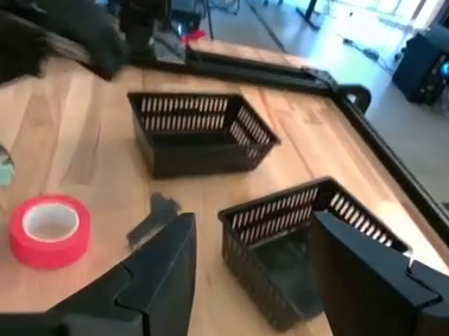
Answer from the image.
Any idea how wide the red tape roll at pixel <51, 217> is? approximately 5.8 centimetres
